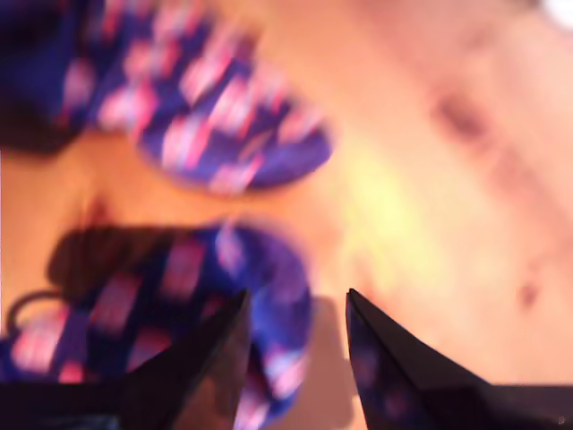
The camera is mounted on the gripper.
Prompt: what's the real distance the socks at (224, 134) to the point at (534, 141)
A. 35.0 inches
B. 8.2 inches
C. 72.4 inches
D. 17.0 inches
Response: B

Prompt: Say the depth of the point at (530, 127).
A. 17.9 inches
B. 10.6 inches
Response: B

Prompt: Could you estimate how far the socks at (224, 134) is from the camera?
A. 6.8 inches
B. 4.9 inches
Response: A

